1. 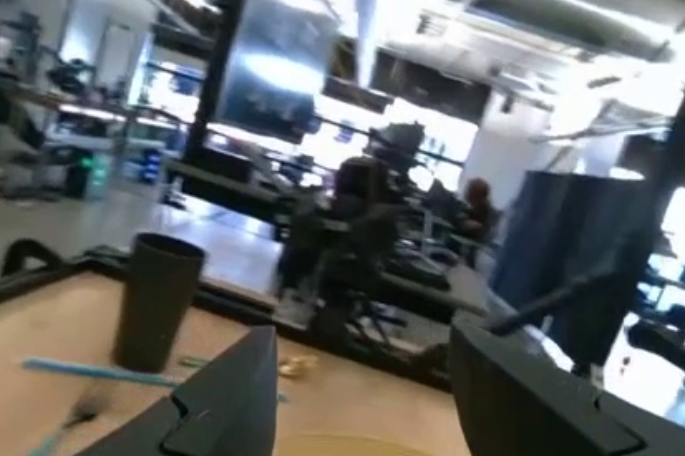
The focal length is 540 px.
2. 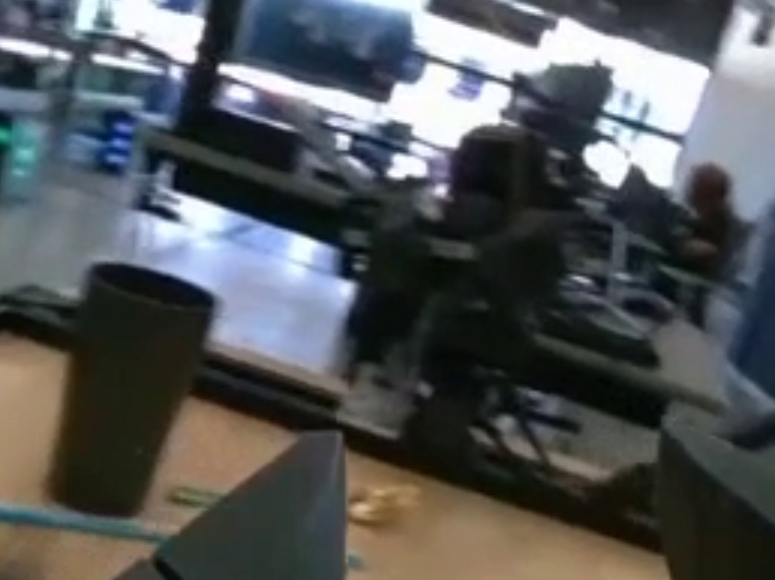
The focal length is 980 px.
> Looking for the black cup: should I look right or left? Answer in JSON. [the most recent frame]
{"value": "left"}
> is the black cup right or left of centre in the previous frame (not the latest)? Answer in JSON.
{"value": "left"}
